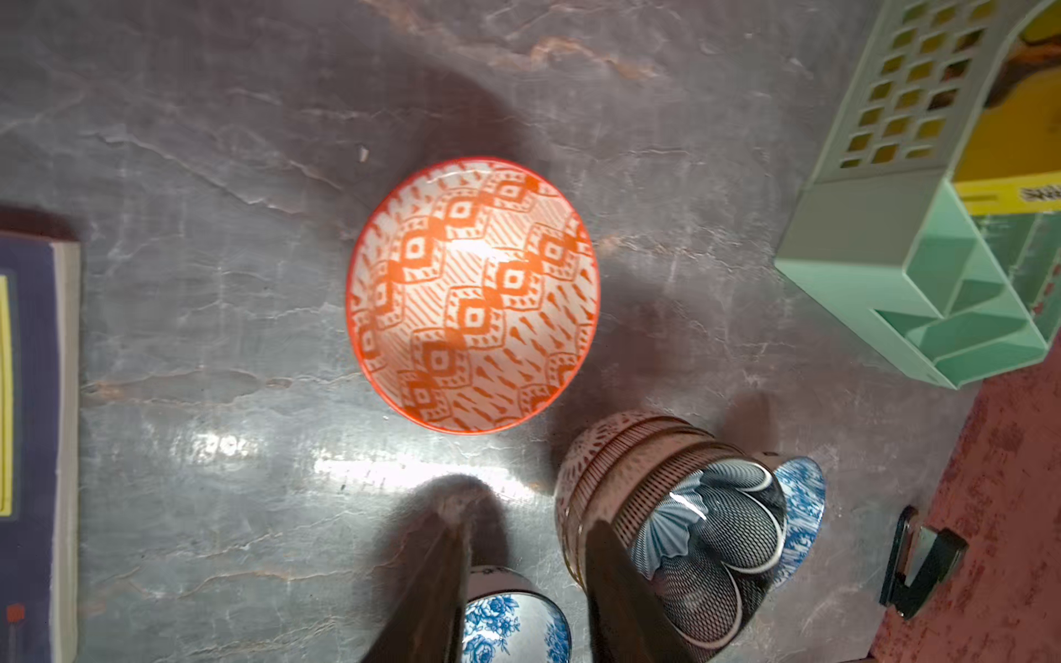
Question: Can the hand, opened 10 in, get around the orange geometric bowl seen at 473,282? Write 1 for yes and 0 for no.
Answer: 1

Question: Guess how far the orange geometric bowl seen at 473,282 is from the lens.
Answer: 8.4 in

